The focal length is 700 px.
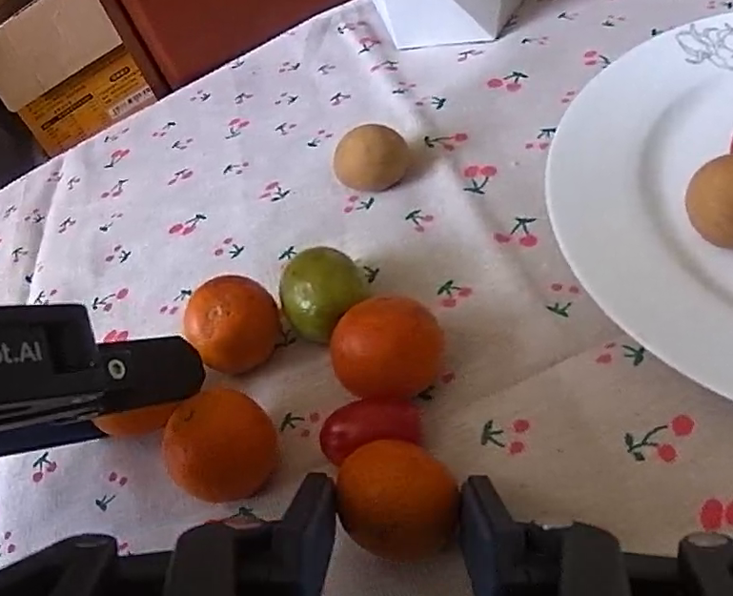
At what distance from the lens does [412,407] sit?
187mm

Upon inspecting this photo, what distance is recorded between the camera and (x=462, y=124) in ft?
0.945

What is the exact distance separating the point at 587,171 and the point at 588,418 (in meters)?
0.087

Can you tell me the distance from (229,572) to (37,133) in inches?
22.70

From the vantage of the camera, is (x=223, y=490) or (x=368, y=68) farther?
(x=368, y=68)

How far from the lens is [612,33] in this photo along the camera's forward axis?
30.7 centimetres

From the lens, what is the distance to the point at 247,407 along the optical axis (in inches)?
7.59

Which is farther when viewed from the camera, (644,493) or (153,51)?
(153,51)

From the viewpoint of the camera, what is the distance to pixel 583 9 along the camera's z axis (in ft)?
1.098

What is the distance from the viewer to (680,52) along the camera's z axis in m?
0.252

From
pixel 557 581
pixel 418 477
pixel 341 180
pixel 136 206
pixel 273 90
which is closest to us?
pixel 557 581

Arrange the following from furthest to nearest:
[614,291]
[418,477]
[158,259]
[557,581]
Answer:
[158,259] > [614,291] > [418,477] > [557,581]

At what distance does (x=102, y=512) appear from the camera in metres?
0.210

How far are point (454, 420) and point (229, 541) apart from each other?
11.3 cm

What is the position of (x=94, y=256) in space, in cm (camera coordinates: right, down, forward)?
(-12.7, -2.0, 31.6)

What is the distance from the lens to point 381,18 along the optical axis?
36.6 centimetres

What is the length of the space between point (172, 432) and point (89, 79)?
45.3 centimetres

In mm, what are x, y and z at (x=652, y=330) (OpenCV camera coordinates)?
(73, 8, 171)

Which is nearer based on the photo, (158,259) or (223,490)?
(223,490)

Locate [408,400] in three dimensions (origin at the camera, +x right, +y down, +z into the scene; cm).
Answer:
(1.1, 2.8, 19.3)

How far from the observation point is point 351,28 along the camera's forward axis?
0.399m

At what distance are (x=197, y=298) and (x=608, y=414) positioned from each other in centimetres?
13.1
